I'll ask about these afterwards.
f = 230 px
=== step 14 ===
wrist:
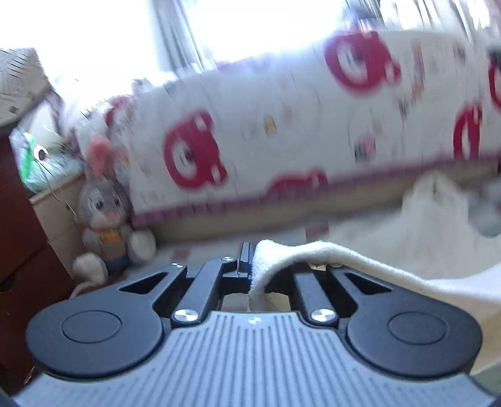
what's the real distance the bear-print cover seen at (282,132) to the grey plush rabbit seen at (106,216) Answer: About 61.4 centimetres apart.
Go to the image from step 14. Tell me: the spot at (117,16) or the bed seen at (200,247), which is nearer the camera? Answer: The bed seen at (200,247) is nearer the lens.
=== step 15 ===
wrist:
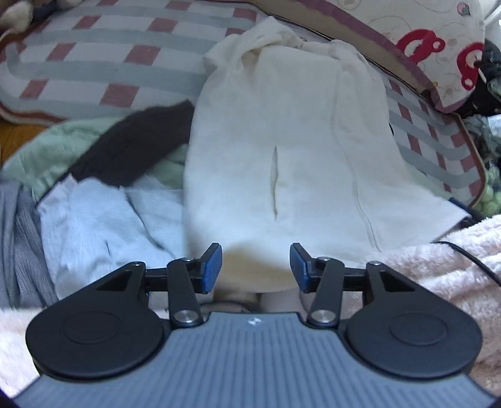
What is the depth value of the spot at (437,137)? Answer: 72.0 centimetres or so.
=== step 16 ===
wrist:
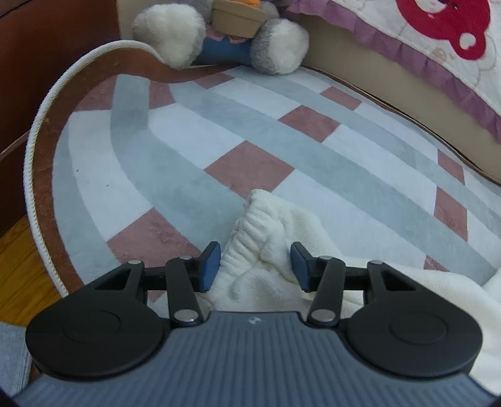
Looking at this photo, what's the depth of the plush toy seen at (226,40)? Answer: The depth is 34.1 centimetres.
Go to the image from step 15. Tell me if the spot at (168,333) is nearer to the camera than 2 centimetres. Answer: no
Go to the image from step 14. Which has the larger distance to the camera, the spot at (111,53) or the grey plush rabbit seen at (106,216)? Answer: The spot at (111,53) is the farther one.
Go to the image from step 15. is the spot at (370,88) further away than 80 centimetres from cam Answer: no
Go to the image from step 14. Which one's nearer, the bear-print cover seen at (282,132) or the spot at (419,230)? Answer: The spot at (419,230) is nearer the lens.
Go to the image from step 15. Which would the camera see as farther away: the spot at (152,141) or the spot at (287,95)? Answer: The spot at (287,95), I'd say.
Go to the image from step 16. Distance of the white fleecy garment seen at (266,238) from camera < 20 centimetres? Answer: yes
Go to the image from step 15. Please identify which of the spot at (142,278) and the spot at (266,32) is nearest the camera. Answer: The spot at (142,278) is in front.
